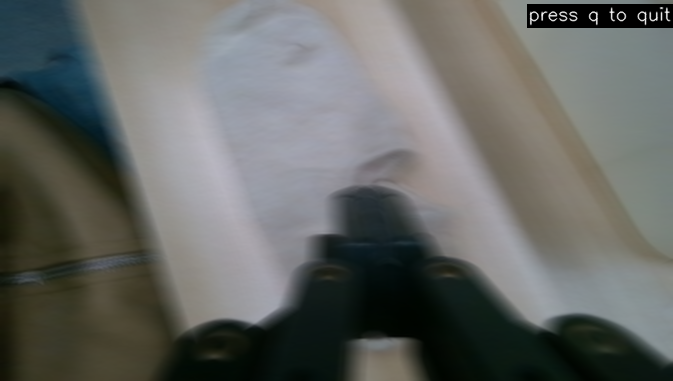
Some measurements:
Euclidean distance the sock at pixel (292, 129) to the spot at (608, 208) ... 16 cm
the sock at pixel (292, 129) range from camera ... 18 cm
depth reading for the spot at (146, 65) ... 19 cm
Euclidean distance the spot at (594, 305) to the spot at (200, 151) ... 21 cm
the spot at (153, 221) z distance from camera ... 18 cm
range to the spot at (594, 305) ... 16 cm
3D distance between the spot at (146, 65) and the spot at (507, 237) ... 21 cm
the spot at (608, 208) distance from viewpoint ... 16 cm
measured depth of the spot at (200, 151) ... 18 cm
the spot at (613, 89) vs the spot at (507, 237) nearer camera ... the spot at (613, 89)
